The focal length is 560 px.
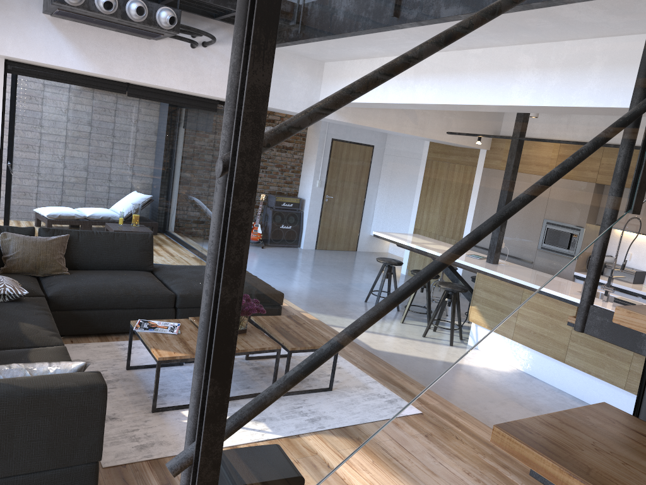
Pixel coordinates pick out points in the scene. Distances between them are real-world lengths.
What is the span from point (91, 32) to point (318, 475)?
537 cm

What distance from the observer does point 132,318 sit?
443cm

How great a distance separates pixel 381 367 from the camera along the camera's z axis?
0.79m

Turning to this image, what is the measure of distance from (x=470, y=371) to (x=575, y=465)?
4888mm

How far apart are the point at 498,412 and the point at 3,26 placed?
17.3ft

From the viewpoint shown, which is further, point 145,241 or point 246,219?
point 145,241

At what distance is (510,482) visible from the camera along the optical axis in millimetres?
3174

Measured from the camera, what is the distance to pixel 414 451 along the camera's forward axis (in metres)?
3.35

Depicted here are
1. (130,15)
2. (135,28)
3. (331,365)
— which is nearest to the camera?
(331,365)

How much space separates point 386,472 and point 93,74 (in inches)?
180

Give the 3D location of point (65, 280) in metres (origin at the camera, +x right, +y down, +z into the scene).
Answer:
(-2.01, 0.23, 4.38)

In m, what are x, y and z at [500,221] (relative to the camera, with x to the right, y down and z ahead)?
(0.27, -0.05, 0.85)

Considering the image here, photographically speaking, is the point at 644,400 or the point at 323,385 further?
the point at 644,400

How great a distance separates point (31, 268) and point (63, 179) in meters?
2.22

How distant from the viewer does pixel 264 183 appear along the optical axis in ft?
2.05

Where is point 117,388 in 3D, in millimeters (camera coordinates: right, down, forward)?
(-1303, 870, 3540)

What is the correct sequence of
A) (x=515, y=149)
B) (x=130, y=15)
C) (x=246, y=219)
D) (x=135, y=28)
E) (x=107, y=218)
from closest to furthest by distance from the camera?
(x=246, y=219) → (x=515, y=149) → (x=130, y=15) → (x=135, y=28) → (x=107, y=218)

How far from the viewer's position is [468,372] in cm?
539

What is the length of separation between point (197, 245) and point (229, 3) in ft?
9.52

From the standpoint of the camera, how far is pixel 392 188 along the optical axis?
0.72 metres

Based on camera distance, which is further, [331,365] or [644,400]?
[644,400]

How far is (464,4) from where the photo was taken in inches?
28.3

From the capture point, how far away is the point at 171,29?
4.81 metres
